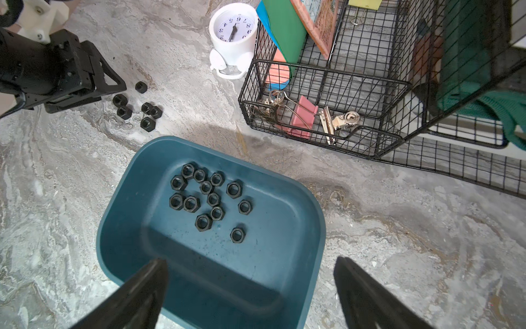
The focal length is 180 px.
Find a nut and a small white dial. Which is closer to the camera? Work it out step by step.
Nut: at (203, 221), depth ~ 26.2 cm
Small white dial: at (234, 28), depth ~ 31.8 cm
Compare the depths: 26.2 < 31.8
Closer to the camera: nut
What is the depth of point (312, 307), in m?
0.22
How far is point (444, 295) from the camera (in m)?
0.21
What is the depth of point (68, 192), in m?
0.31
